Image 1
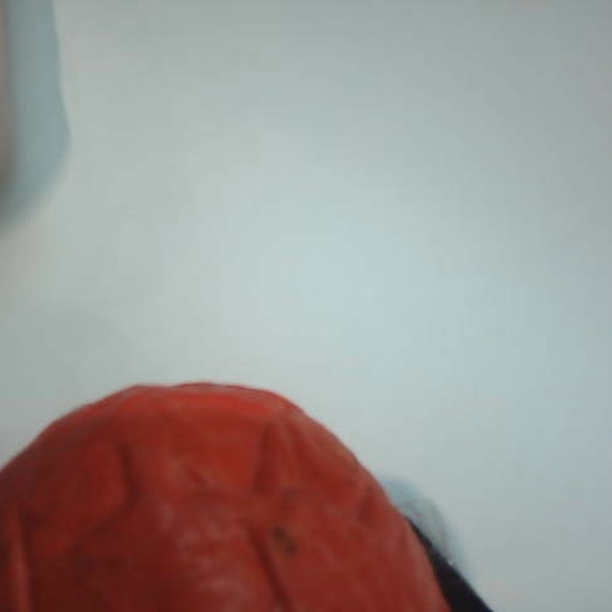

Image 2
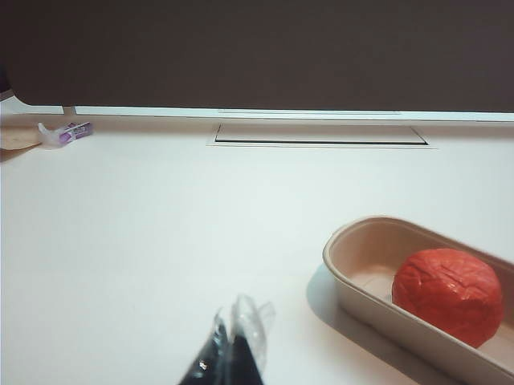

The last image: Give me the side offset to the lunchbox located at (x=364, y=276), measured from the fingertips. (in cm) 10.1 cm right
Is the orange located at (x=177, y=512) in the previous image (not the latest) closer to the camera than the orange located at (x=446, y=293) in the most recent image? Yes
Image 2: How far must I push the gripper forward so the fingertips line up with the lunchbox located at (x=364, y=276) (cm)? Approx. 19.9 cm
